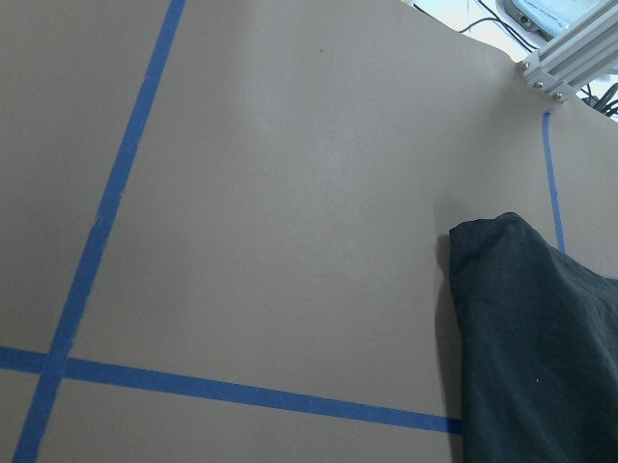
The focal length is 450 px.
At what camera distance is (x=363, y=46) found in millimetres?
412

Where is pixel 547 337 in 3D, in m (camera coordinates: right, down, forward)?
(0.191, 0.083, 0.360)

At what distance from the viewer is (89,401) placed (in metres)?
0.224

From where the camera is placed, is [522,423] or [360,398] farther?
[522,423]

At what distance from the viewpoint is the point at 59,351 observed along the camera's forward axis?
22.6 centimetres

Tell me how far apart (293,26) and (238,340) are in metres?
0.267

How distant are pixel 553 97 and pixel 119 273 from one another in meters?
0.508

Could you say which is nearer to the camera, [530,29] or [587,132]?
[587,132]

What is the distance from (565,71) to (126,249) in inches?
19.03

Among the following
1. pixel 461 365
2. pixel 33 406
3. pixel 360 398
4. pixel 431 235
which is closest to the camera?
pixel 33 406

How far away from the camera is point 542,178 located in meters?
0.465

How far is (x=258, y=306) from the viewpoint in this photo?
0.281 metres

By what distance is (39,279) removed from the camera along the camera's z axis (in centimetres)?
23.3

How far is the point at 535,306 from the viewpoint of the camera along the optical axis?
0.365 m

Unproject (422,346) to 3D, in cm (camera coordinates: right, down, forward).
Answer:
(8.2, 8.2, 32.7)

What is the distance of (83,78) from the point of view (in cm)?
28.2

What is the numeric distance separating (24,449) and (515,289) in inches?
13.55

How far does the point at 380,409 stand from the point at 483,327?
0.110 metres

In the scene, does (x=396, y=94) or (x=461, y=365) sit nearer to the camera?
(x=461, y=365)

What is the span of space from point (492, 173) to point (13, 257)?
0.393m

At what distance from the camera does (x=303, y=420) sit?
26.9cm

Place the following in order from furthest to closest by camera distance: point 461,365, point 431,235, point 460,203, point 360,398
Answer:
point 460,203, point 431,235, point 461,365, point 360,398

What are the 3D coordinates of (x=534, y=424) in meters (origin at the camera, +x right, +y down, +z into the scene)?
(0.166, 0.141, 0.330)
